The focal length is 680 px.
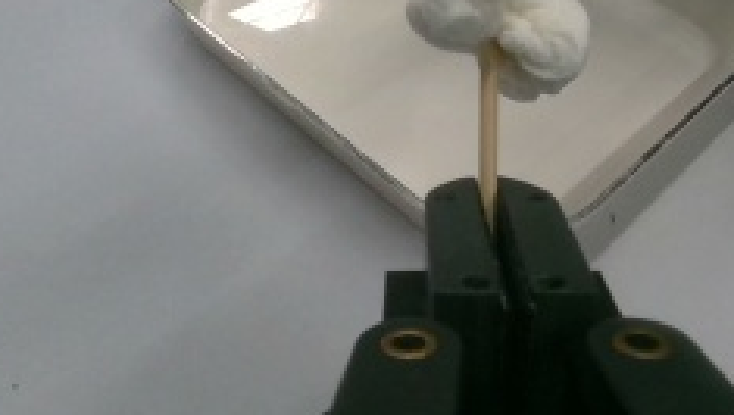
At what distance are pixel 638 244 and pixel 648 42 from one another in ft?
0.281

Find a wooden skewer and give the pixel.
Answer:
(488, 129)

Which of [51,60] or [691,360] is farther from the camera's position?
[51,60]

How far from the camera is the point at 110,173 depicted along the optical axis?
17.6 cm

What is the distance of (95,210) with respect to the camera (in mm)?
169

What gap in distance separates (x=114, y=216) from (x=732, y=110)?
0.177 metres

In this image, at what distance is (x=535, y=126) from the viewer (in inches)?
7.54

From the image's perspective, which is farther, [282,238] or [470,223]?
[282,238]

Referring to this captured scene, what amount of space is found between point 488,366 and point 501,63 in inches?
2.53

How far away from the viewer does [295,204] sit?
0.172m

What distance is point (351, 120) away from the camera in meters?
0.190

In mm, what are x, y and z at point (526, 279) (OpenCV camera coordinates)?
(19, 8, 79)

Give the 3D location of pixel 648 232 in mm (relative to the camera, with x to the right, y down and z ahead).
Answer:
(73, 7, 172)

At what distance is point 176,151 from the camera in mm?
182

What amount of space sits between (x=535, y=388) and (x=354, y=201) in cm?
10.3

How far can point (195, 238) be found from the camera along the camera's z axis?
0.165m

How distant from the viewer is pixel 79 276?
157 millimetres
